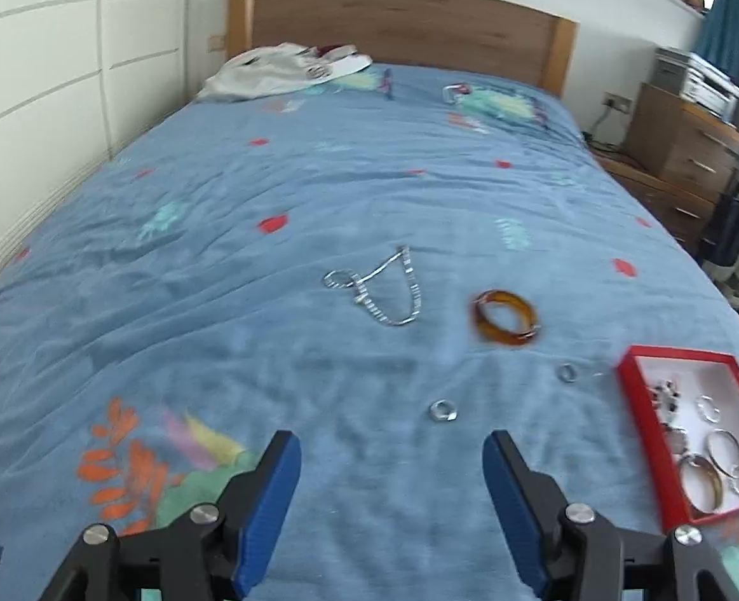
Quick check: how far is the point at column 438, row 545 from the point at column 253, row 227? (Unit: centimetres) Around 44 cm.
Quick check: how far is the point at column 365, row 500 from the point at column 271, row 403? (Unit: centimetres) Around 11 cm.
Quick check: how far is the point at column 551, row 463 from the point at column 657, row 278? (Unit: centimetres) Around 46 cm.
